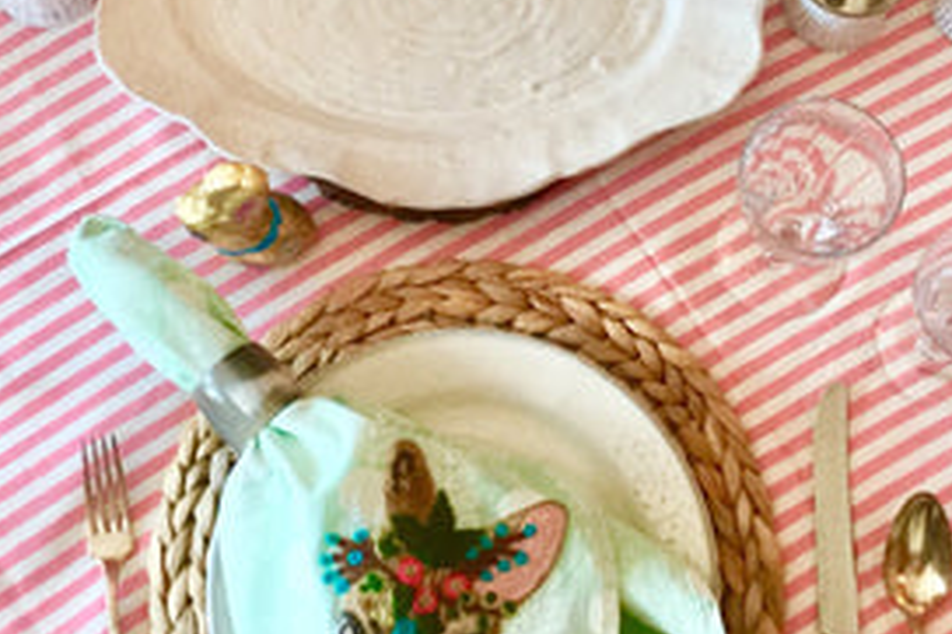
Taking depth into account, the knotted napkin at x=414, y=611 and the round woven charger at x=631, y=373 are 0.6 ft apart.
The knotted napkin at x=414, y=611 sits 4.1 ft from the camera.
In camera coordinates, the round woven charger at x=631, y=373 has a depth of 4.4 ft.
